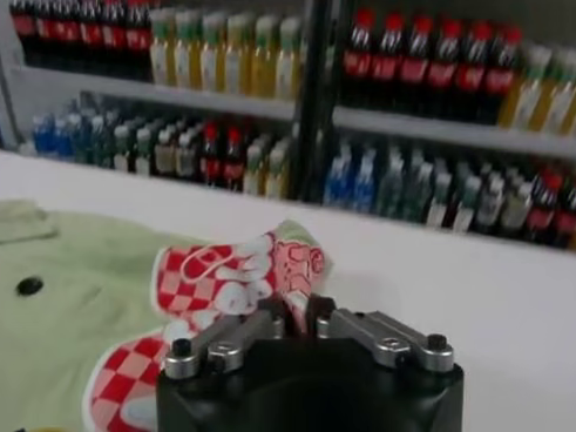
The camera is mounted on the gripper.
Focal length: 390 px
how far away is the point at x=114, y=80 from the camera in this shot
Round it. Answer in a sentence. The point at x=114, y=80 has a depth from the camera of 112 centimeters.
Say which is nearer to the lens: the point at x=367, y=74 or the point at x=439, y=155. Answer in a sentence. The point at x=367, y=74 and the point at x=439, y=155 differ in depth, and the closer of them is the point at x=367, y=74.
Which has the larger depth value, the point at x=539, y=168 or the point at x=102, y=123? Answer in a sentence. Of the two, the point at x=539, y=168 and the point at x=102, y=123, the farther is the point at x=102, y=123.
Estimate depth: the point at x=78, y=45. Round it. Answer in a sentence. In this image, the depth of the point at x=78, y=45 is roughly 113 centimeters.
